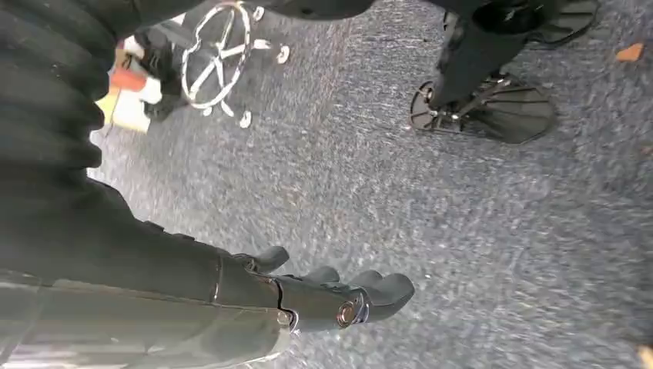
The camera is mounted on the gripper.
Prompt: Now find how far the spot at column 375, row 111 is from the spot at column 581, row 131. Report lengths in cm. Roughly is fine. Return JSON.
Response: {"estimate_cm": 39}

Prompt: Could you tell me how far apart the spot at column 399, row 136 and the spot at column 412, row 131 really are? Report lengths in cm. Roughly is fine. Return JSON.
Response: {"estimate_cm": 3}

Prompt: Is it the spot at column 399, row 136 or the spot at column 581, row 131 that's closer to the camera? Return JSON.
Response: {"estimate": "spot at column 581, row 131"}

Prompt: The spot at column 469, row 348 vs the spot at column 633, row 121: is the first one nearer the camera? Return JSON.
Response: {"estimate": false}

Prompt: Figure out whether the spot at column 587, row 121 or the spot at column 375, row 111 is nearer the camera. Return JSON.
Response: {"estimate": "spot at column 587, row 121"}

